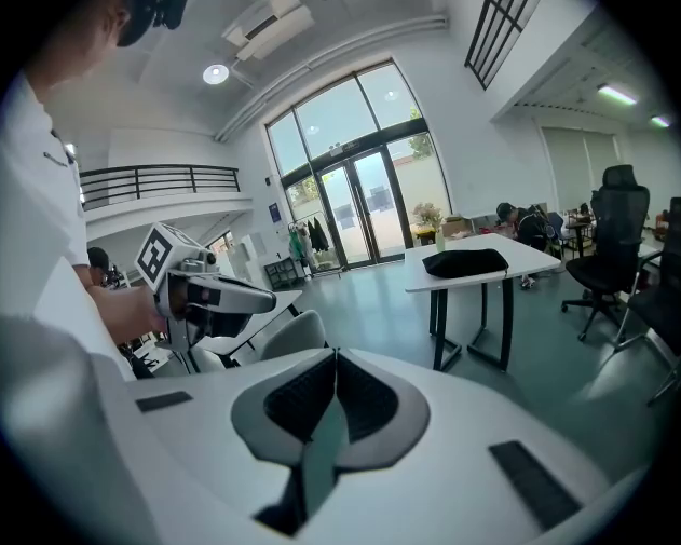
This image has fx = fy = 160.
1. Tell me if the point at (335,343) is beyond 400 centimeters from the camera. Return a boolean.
False
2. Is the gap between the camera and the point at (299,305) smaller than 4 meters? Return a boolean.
True
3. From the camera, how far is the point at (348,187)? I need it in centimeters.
I'd estimate 336.0 centimeters.
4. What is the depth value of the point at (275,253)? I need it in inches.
Estimated at 167.5 inches.
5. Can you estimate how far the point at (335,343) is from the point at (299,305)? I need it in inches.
Just about 53.6 inches.
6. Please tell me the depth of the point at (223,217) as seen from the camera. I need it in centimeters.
About 435.3 centimeters from the camera.
